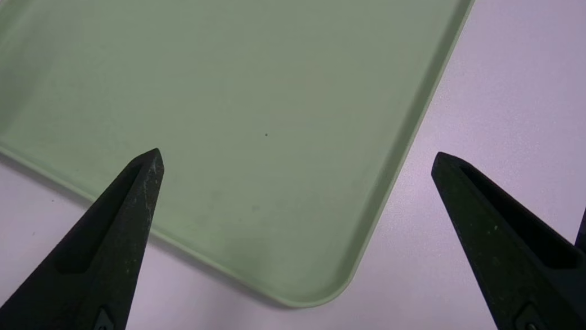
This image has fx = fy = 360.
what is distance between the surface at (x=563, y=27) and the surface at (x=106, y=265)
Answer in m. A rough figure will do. 0.37m.
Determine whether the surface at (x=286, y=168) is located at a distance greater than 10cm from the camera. Yes.
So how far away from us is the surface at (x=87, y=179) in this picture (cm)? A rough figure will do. 21cm.
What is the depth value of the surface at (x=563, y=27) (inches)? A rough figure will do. 12in.
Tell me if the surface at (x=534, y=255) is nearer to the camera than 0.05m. No.
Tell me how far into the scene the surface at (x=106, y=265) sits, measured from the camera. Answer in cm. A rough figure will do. 8cm.
